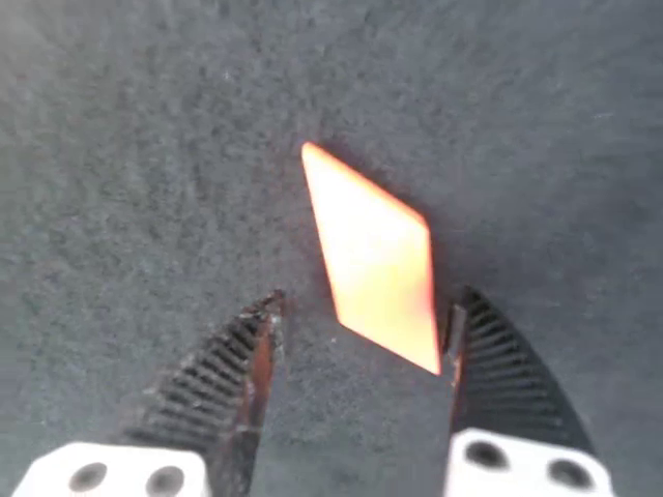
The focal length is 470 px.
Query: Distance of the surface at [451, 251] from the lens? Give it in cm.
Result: I'd say 12.0 centimeters.
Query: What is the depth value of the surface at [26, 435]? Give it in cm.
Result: That's 15.8 centimeters.
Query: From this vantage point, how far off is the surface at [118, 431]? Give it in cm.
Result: 8.1 centimeters from the camera.
